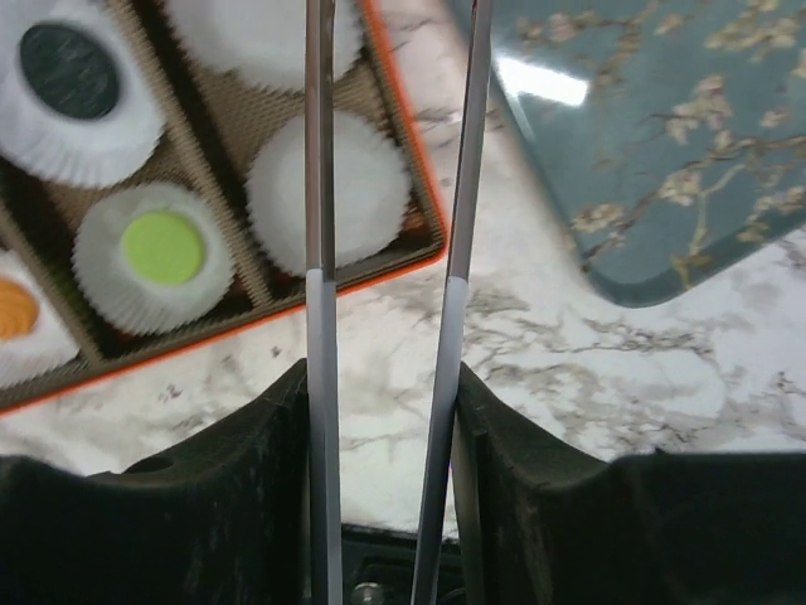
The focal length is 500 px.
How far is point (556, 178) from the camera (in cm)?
29.5
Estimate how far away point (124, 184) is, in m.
0.278
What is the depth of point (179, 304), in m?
0.302
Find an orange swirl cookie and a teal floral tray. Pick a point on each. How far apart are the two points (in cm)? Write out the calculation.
Orange swirl cookie: at (18, 303), depth ~ 29.6 cm
Teal floral tray: at (656, 110), depth ~ 28.3 cm
Difference in the image plane ~ 39.7 cm
Depth difference = 29.6 - 28.3 = 1.3 cm
Total distance = sqrt(difference in the image plane**2 + depth difference**2) = sqrt(39.7**2 + 1.3**2) = 39.7 cm
